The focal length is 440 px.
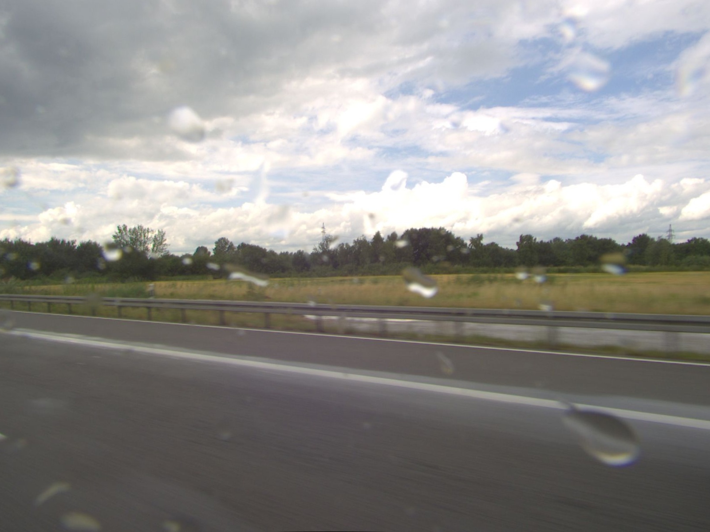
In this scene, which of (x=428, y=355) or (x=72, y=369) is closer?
(x=72, y=369)

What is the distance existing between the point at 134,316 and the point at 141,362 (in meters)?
10.0

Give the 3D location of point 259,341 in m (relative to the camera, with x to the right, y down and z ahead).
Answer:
(-2.20, 1.67, 9.88)

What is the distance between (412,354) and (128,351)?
5.57 metres

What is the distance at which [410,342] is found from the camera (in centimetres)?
994

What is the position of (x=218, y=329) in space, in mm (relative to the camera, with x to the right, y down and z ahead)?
(-3841, 1722, 12058)

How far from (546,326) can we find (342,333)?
481cm

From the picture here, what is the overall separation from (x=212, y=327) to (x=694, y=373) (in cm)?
1094

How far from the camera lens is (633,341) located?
1120 centimetres

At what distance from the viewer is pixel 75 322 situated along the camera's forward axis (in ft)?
46.2

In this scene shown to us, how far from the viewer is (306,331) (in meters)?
11.8

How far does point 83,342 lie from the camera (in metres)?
9.44

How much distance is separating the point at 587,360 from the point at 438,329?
413 centimetres

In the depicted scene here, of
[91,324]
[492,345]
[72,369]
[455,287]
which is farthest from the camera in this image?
[455,287]

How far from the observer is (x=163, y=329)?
39.6 feet

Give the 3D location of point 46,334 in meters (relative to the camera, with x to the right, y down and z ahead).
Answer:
(-8.10, 1.73, 10.97)

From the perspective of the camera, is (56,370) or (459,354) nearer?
(56,370)

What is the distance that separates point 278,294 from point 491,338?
22.3 m

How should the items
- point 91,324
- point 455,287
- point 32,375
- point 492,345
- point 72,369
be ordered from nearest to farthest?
point 32,375 → point 72,369 → point 492,345 → point 91,324 → point 455,287

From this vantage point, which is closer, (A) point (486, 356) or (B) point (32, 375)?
(B) point (32, 375)

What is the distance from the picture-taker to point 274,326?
13236 mm

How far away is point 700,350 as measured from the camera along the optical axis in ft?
29.7

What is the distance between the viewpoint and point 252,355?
8134 millimetres
